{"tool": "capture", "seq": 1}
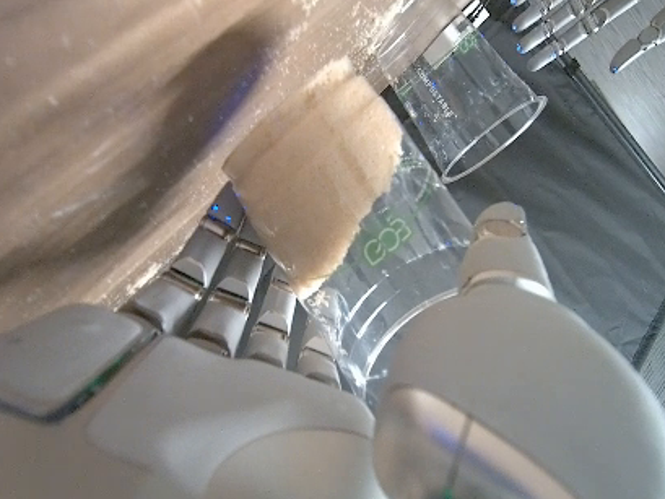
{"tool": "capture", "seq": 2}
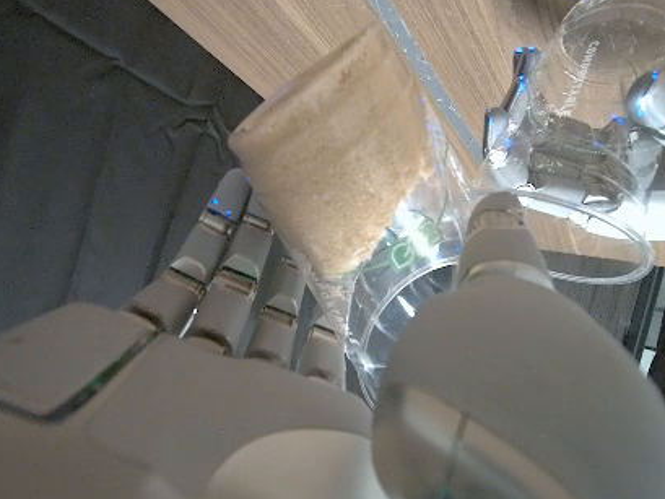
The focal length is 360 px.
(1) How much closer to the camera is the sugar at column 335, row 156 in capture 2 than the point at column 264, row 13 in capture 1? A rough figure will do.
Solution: 23 mm
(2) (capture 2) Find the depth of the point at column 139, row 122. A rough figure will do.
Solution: 444 mm
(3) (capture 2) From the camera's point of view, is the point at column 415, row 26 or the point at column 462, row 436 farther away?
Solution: The point at column 415, row 26
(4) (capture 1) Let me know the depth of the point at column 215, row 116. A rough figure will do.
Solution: 157 mm
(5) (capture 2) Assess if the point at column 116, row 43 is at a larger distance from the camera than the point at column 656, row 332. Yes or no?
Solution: No
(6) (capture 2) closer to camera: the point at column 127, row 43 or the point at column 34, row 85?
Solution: The point at column 34, row 85
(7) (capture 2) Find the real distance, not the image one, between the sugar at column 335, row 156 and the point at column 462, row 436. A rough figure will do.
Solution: 76 mm
